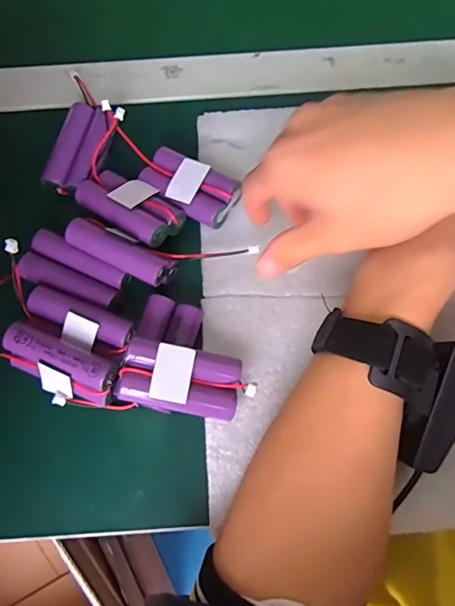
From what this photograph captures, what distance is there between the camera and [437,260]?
0.228m

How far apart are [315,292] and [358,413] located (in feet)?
0.325

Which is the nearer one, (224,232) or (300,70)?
(224,232)

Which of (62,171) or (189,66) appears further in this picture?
(189,66)

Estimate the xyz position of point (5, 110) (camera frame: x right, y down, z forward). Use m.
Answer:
(-0.170, -0.147, 0.356)

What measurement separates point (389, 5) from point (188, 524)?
0.785 meters

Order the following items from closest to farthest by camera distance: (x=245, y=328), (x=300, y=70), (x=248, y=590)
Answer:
1. (x=248, y=590)
2. (x=245, y=328)
3. (x=300, y=70)

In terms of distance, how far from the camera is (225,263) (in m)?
0.307

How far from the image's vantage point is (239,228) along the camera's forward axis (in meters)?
0.307

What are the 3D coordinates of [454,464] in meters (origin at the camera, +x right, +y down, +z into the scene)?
(0.129, 0.092, 0.264)

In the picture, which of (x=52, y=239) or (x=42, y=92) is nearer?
(x=52, y=239)

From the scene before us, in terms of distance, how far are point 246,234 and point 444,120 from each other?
148 millimetres

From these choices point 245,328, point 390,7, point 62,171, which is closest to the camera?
point 245,328

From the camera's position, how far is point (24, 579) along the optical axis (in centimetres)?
76.5

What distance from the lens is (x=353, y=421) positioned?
214 millimetres

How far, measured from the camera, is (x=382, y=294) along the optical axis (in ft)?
0.754

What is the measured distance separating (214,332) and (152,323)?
39mm

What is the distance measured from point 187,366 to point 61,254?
11.7 cm

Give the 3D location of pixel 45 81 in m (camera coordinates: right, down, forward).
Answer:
(-0.143, -0.174, 0.364)

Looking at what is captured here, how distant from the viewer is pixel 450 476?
0.858ft

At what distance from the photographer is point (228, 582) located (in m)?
0.211

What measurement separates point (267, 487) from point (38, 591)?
0.764 metres

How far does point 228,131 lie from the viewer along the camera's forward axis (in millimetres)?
334
